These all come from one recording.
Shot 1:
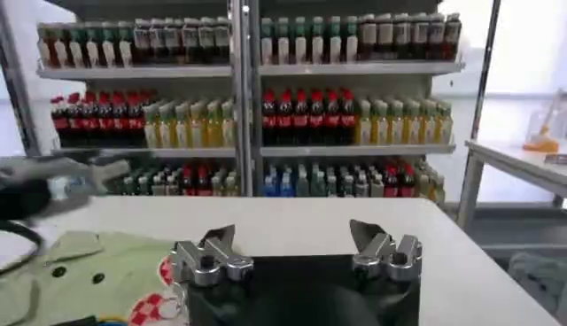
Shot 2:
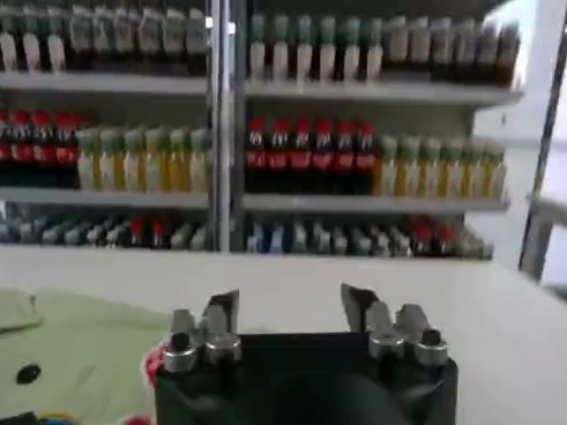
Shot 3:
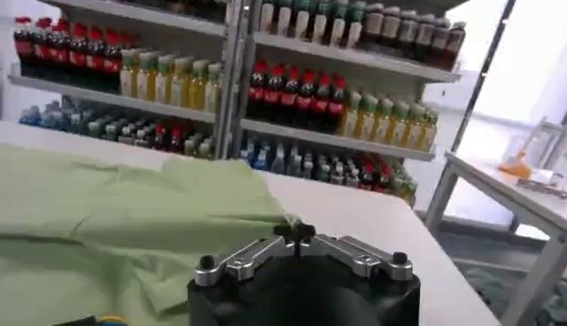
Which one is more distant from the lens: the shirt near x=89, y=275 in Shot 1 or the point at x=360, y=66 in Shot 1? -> The point at x=360, y=66 in Shot 1.
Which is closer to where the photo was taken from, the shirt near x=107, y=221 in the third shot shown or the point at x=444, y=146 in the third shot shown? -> The shirt near x=107, y=221 in the third shot shown.
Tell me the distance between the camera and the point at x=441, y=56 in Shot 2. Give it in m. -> 0.83 m.
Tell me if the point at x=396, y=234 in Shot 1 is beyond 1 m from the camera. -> No.
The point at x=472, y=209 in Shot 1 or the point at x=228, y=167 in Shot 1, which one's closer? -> The point at x=472, y=209 in Shot 1.
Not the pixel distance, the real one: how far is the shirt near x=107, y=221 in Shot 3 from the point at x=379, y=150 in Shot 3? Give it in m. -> 1.16 m.
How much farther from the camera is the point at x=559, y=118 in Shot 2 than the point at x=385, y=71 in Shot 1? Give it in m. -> 0.54 m.
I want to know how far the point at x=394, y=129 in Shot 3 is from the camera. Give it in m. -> 1.30 m.
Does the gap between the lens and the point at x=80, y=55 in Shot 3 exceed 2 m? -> No.
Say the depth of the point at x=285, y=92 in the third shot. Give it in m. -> 1.27 m.
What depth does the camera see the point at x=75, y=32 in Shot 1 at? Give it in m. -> 1.27 m.
